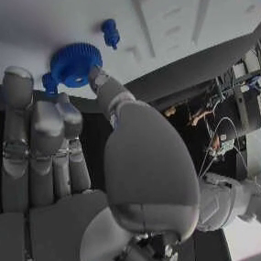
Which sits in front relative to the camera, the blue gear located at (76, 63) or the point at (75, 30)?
That would be the point at (75, 30).
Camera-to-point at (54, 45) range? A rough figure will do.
It's roughly 84 mm from the lens.
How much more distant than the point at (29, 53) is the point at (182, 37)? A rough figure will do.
Roughly 65 mm farther from the camera.
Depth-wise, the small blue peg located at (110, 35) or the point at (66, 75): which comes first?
The small blue peg located at (110, 35) is closer to the camera.
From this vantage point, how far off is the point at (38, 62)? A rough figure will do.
Maybe 92 mm.
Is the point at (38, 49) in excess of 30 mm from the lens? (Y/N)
Y
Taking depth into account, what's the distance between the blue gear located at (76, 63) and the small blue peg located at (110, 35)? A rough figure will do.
Around 41 mm.
